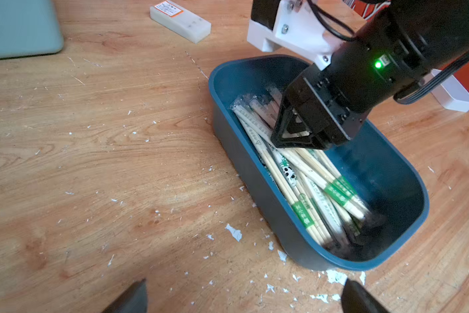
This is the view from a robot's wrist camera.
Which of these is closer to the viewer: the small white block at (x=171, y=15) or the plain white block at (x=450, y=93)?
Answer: the small white block
